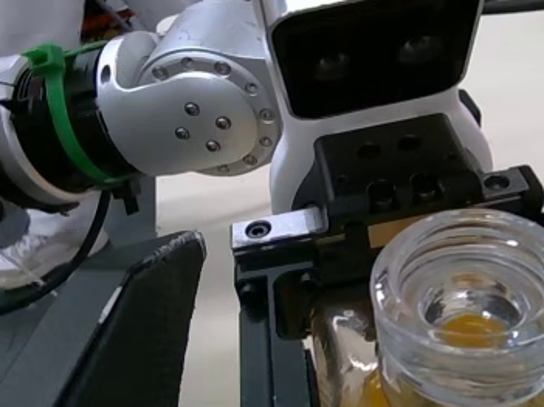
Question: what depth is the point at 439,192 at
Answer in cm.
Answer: Roughly 12.9 cm.

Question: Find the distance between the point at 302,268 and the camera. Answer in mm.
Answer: Roughly 132 mm.

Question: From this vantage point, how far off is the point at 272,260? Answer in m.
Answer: Roughly 0.133 m.

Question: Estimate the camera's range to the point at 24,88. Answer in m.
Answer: Roughly 0.248 m.

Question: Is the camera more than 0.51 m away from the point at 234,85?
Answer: No.

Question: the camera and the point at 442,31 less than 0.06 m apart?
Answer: No.

